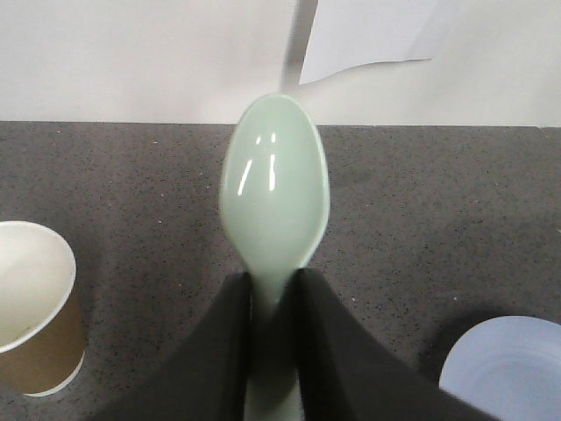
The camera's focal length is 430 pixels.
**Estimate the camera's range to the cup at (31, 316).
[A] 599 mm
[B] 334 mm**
B

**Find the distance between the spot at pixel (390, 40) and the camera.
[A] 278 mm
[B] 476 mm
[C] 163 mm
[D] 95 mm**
B

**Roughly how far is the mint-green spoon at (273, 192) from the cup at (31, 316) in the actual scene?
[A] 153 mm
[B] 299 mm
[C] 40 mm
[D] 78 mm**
B

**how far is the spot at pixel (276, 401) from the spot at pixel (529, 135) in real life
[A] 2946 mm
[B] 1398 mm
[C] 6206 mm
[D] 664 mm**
D

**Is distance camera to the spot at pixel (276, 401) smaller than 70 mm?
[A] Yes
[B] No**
B

